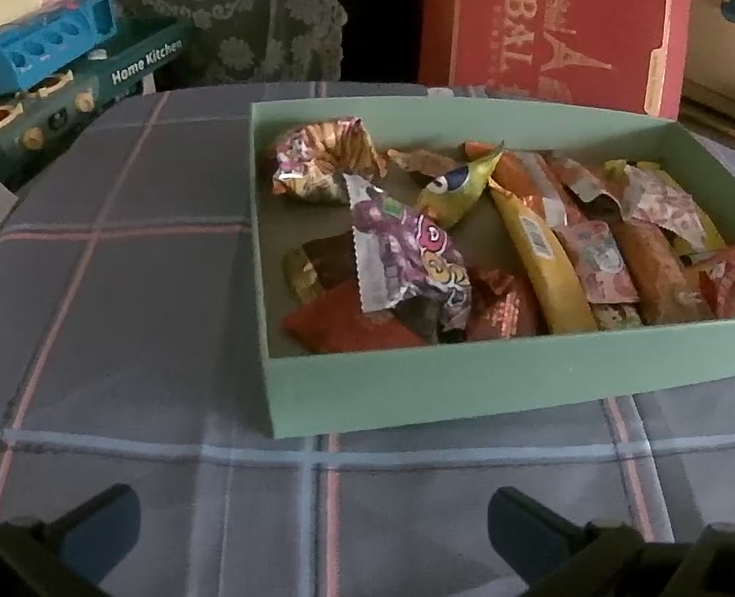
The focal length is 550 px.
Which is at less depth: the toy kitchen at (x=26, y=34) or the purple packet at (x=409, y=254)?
purple packet
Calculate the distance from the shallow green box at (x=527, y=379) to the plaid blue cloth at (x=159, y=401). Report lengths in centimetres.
17.9
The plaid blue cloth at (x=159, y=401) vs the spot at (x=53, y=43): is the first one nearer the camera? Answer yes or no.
yes
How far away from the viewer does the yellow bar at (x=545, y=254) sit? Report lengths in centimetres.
29.6
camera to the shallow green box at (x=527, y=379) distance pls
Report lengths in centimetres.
24.5
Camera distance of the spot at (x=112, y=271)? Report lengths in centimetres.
32.2
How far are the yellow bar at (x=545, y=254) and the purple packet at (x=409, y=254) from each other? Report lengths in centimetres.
8.3
